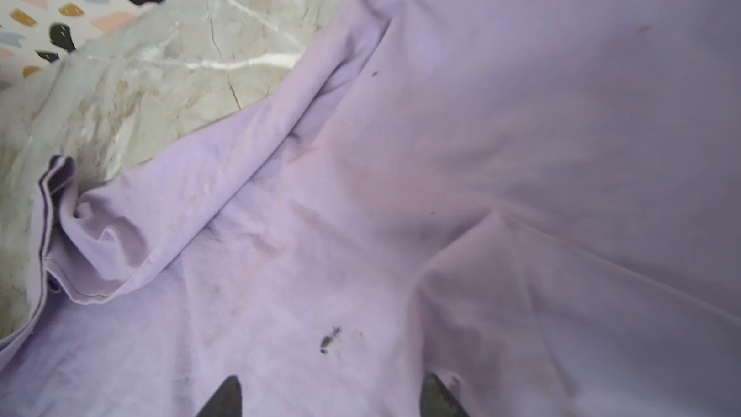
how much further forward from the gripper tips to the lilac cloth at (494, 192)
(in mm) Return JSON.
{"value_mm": 70}
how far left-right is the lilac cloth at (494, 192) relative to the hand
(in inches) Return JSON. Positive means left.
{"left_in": -3.1}
